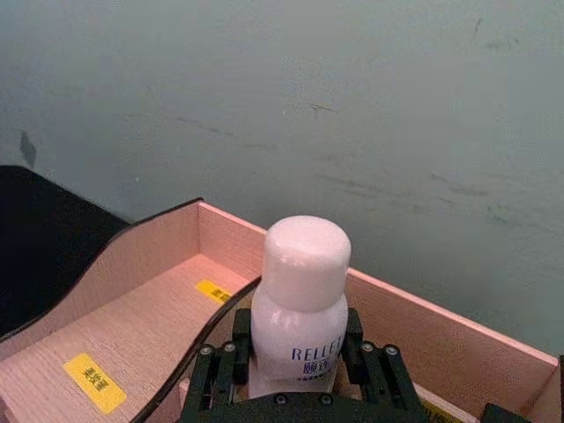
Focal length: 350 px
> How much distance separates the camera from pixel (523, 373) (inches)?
The camera is 7 inches from pixel (523, 373).
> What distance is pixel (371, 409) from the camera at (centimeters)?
10 centimeters or so.
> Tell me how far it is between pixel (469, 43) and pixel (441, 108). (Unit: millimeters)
About 43 millimeters.
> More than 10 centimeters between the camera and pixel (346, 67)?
Yes.
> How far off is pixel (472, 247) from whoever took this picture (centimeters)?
The camera is 27 centimeters from pixel (472, 247).
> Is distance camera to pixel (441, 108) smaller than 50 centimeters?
Yes.
